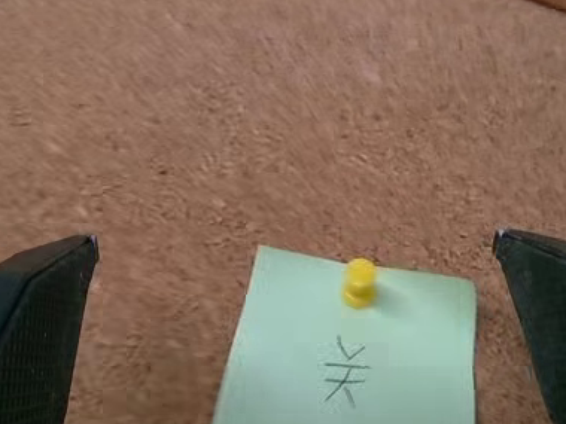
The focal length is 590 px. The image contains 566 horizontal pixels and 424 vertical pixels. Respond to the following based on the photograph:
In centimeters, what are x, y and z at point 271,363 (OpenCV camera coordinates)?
(-0.3, 3.3, 12.7)

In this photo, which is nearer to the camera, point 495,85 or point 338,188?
point 338,188

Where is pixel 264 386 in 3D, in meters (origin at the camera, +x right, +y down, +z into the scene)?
(-0.004, 0.037, 0.124)

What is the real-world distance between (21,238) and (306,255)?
0.07 meters

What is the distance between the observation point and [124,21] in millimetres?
195

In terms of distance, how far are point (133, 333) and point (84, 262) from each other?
43mm

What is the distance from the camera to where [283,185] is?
155 millimetres

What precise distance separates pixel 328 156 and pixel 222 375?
0.07m

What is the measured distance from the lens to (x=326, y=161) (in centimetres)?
16.0

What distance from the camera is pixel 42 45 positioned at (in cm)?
18.8

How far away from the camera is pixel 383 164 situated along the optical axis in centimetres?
16.0

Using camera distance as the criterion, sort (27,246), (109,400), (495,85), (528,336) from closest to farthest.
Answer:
(528,336) < (109,400) < (27,246) < (495,85)

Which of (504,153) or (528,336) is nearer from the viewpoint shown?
(528,336)

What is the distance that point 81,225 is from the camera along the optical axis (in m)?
0.15

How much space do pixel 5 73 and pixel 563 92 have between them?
17.2cm

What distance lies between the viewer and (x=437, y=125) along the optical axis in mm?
168

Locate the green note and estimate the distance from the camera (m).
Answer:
(344, 423), 0.120 m

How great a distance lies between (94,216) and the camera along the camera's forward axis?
149mm
